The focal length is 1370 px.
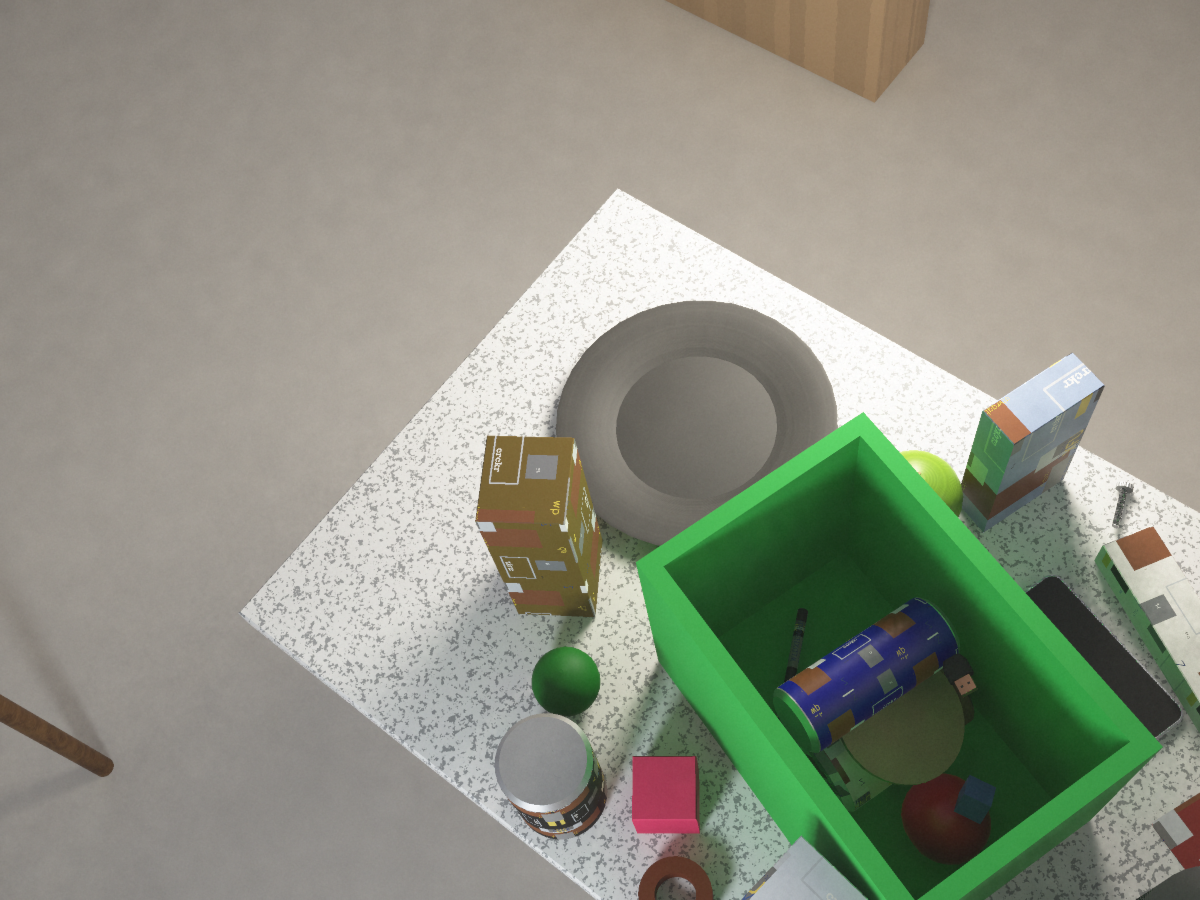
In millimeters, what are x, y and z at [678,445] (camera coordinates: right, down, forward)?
(71, -4, 1242)

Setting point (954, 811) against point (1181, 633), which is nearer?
point (954, 811)

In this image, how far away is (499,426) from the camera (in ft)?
4.18

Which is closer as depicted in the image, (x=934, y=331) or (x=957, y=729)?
(x=957, y=729)

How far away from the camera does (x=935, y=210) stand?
2253 mm

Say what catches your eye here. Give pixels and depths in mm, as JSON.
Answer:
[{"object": "plate", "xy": [690, 412], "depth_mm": 1256}, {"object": "ball", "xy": [565, 681], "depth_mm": 1100}]

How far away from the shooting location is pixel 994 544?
3.842 feet

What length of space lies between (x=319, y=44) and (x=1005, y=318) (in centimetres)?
135.2

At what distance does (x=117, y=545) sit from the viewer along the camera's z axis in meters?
2.14

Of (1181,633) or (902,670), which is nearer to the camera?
(902,670)

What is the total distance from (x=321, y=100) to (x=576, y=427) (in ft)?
4.86

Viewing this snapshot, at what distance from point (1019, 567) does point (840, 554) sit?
0.15m

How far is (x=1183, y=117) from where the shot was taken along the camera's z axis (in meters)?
2.28

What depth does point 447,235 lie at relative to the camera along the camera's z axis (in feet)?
7.67

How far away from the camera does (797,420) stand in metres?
1.23

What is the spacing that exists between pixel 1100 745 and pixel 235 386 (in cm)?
165.1

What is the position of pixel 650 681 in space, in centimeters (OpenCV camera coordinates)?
(4.2, 19.4, 115.0)

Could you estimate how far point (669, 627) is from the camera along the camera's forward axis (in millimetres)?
996
